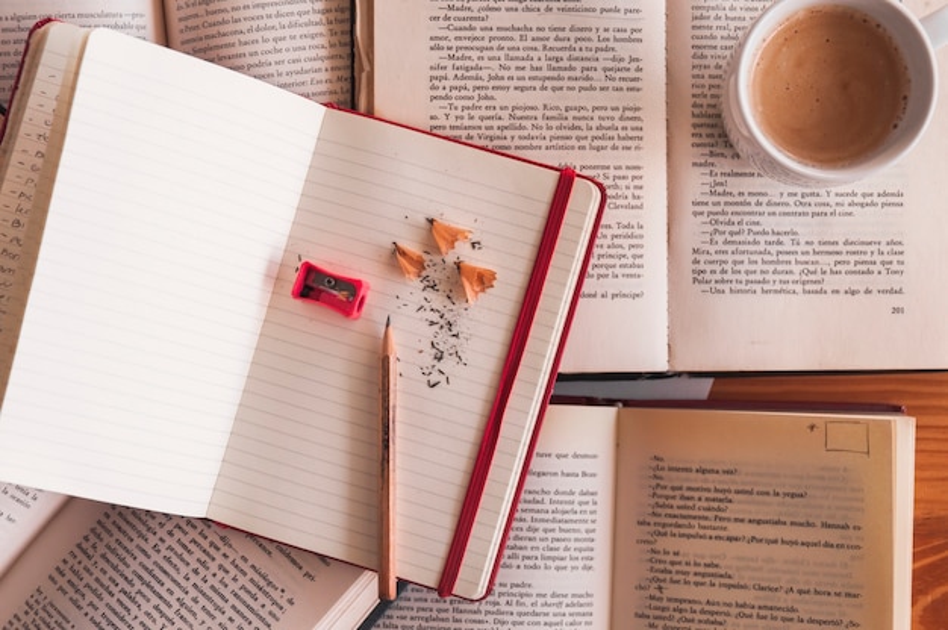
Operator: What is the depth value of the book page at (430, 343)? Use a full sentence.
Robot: The book page at (430, 343) sits 41.5 cm from the camera.
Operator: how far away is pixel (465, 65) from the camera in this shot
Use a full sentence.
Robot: As far as I can tell, pixel (465, 65) is 45.4 cm from the camera.
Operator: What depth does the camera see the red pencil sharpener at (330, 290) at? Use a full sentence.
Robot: The red pencil sharpener at (330, 290) sits 41.1 cm from the camera.
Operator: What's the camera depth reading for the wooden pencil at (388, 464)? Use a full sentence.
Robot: From the lens, the wooden pencil at (388, 464) is about 40.7 cm away.
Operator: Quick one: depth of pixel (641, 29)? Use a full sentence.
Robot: Relative to the camera, pixel (641, 29) sits at a depth of 45.4 cm.
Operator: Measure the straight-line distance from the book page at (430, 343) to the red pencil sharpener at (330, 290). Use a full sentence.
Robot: The straight-line distance between the book page at (430, 343) and the red pencil sharpener at (330, 290) is 3.7 cm.
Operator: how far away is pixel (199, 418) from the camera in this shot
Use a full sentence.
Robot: Pixel (199, 418) has a depth from the camera of 41.0 cm.
